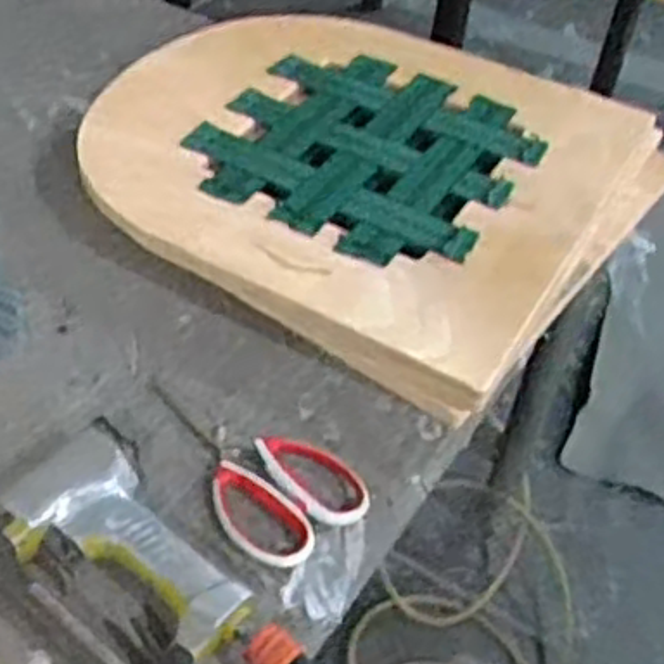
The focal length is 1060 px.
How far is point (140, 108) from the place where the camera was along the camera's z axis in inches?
37.60

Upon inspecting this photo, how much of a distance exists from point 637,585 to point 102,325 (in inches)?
31.07

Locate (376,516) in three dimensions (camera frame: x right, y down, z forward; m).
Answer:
(0.030, 0.126, 0.736)

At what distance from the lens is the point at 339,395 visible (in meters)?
0.820

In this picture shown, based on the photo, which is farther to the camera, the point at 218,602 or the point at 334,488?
the point at 334,488

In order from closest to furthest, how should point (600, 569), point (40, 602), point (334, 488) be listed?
point (40, 602) → point (334, 488) → point (600, 569)

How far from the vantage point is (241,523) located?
2.359 ft

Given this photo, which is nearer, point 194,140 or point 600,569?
point 194,140

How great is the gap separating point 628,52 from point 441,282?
4.801ft

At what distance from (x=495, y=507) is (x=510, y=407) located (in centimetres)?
12.7

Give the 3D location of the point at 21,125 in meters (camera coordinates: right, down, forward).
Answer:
(-0.308, -0.205, 1.035)

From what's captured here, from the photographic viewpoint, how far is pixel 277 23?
44.40 inches

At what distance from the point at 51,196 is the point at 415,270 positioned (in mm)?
344

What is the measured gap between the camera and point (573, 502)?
1.362m

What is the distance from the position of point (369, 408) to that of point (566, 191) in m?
0.294

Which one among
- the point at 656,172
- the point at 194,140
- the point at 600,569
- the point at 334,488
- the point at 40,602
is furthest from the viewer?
the point at 600,569

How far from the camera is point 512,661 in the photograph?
4.136 ft

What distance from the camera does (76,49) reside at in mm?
1146

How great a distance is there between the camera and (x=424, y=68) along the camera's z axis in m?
1.088

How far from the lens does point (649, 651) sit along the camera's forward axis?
1.269 meters

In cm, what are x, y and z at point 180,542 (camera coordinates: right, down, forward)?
(-9.6, 13.3, 67.6)

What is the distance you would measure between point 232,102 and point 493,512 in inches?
25.00

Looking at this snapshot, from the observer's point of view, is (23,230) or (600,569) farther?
(600,569)
